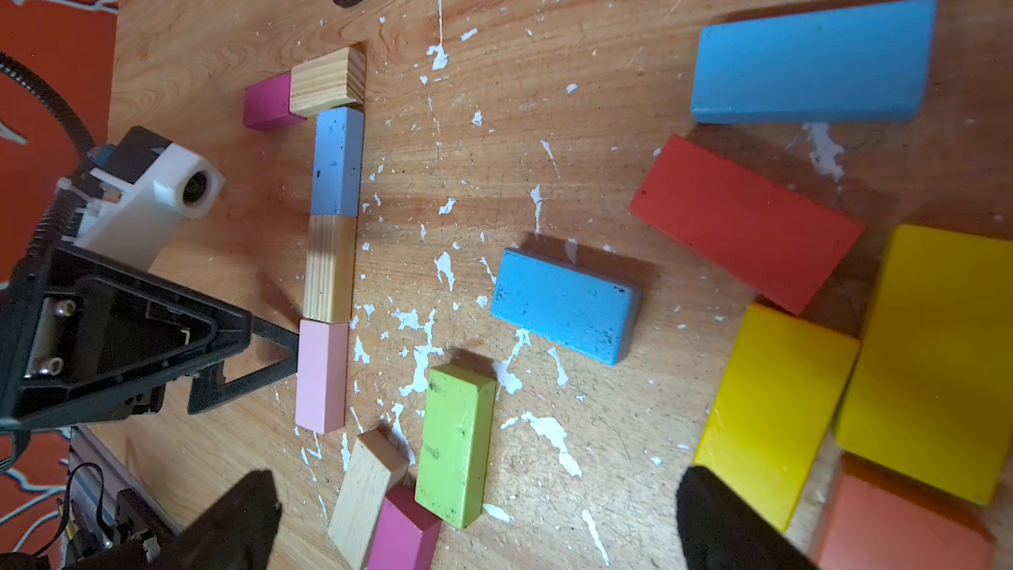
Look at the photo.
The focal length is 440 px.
camera range to the pale pink flat block at pixel (319, 376) - 25.9 centimeters
the loose blocks at pixel (565, 303)_width - 2.9 centimeters
closer: the striped plain-wood block at pixel (328, 81) or the red block at pixel (744, 221) - The red block
far object the dusty blue block at pixel (337, 160) vs the magenta block at pixel (267, 102) - The magenta block
further back: the loose blocks at pixel (565, 303) or the yellow blocks at pixel (948, 364) - The loose blocks
